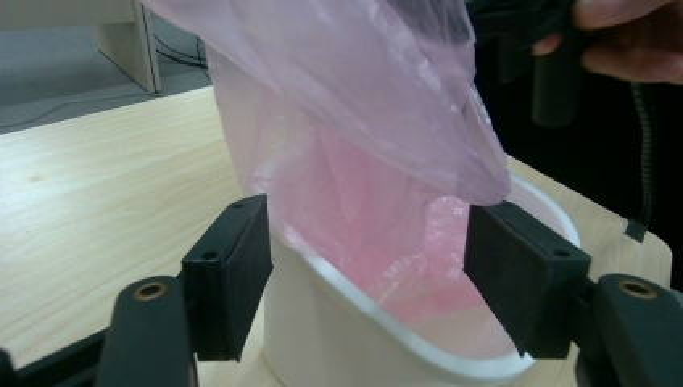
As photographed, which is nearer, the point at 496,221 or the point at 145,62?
the point at 496,221

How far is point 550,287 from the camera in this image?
2.66 inches

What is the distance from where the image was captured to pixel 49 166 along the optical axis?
13.07 inches

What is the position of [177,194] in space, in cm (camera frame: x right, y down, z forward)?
(-15.8, 0.2, 33.9)

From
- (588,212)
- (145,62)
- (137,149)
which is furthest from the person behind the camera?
(145,62)

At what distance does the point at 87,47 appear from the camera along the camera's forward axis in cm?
187.7

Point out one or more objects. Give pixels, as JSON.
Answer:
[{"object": "hanging bag", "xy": [363, 121]}]

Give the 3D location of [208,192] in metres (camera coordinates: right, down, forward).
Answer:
(-0.132, 0.000, 0.350)

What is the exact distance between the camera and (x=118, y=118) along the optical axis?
1.338 ft

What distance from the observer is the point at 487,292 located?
0.087 m

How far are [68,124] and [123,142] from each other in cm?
6.7

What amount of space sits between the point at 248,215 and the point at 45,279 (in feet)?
0.845

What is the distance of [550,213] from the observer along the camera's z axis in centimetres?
17.3

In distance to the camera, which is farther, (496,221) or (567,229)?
(567,229)

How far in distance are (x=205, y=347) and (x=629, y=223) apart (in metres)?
0.554

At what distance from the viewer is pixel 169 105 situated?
451 mm

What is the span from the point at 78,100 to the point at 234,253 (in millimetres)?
1860

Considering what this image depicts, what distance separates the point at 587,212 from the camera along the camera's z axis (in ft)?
1.504
